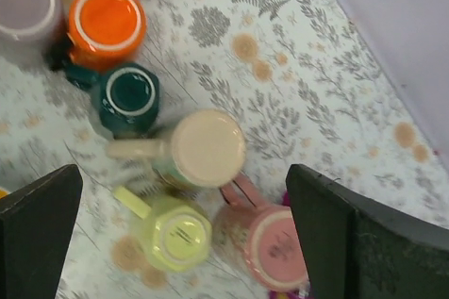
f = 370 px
In 3D, how far are the fingertips from the cream mug seen at (205, 147) (m)? Round it.
0.20 m

Is the pink mug seen at (276, 246) located at the right of the gripper, in this picture?
yep

Robot self-check: advance 0.034 m in gripper direction; still short of the yellow-green mug seen at (172, 237)?
yep

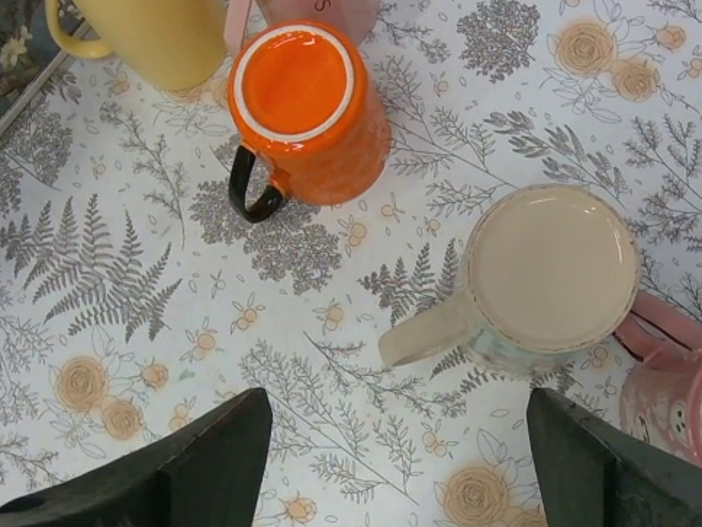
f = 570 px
In 3D, how far are the fingertips from the cream mug seen at (544, 275) (m)? Round it.
0.12 m

Is the orange mug seen at (292, 109) located at the right of the gripper, in this picture?
nope

Robot self-check: advance 0.1 m in gripper direction; still short of the orange mug seen at (292, 109)?
yep

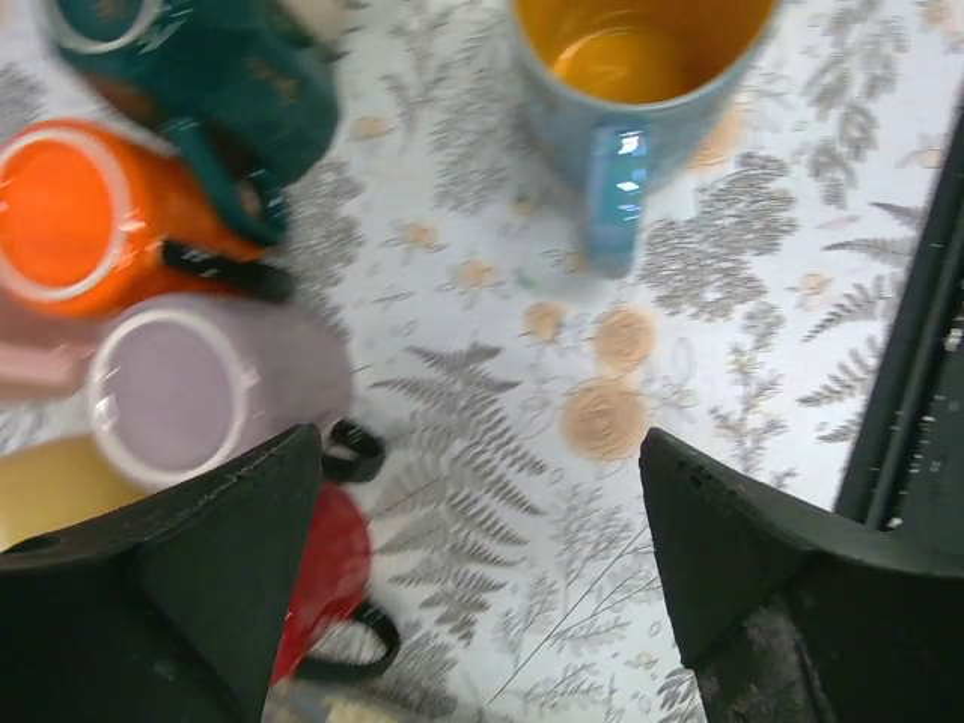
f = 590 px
In 3D, how far are the fingertips from the blue mug seen at (633, 76) (m)? Round it.
0.21 m

Is the lilac mug seen at (166, 395) located at the right of the gripper, in this picture?
nope

Robot self-check: advance 0.02 m in gripper direction; still short of the lilac mug seen at (166, 395)?
yep

